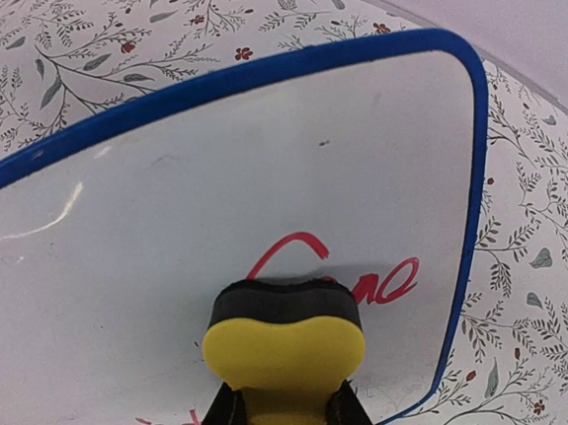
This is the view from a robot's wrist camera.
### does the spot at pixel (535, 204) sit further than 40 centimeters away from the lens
No.

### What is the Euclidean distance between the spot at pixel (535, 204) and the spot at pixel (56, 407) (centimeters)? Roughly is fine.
37 centimeters.

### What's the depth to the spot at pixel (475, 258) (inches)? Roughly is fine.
9 inches.

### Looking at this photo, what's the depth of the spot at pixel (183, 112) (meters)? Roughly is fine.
0.06 meters.

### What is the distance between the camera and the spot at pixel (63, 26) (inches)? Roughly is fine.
11 inches.

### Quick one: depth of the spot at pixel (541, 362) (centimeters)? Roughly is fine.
21 centimeters.

